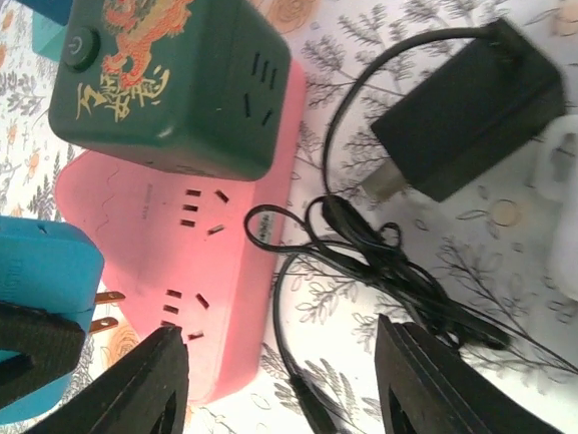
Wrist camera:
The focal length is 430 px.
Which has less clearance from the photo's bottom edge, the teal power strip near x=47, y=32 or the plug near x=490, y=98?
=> The plug.
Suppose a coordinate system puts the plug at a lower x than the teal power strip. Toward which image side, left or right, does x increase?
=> Left.
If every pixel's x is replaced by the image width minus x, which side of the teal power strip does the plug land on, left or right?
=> Left.
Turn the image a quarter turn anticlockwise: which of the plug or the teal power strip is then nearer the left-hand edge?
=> The teal power strip.
